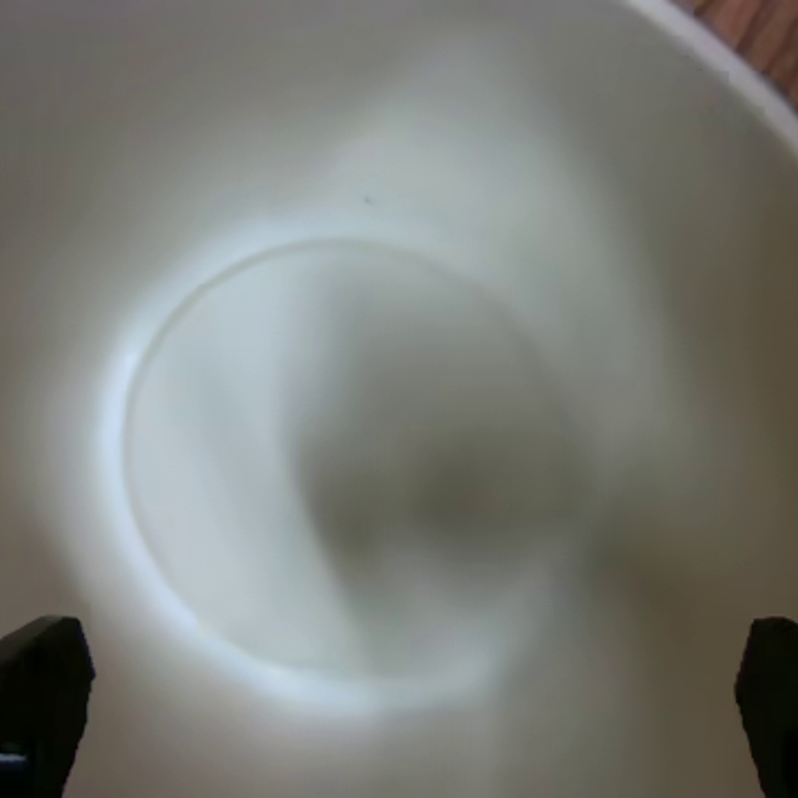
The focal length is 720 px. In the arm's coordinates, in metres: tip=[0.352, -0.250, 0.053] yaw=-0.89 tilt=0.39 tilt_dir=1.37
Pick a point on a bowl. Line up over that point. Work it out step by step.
Bowl: at (318, 335)
Where the gripper would land: (473, 530)
Offset right in the image: about -0.031 m
Offset up in the image: about 0.039 m
Image right, in the arm's axes = (cos(yaw), sin(yaw)) = (cos(-0.89), sin(-0.89)) = (0.629, -0.777)
Image up, in the arm's axes = (-sin(yaw), cos(yaw)) = (0.777, 0.629)
Move = offset right * image right + offset up * image up = -0.031 * (0.629, -0.777) + 0.039 * (0.777, 0.629) = (0.011, 0.049) m
Target = tip + move = (0.352, -0.250) + (0.011, 0.049) = (0.363, -0.201) m
Length of the move = sqrt(0.011^2 + 0.049^2) = 0.050 m
Lined up before moving (within 0.02 m)? 0.050 >= 0.02, so no
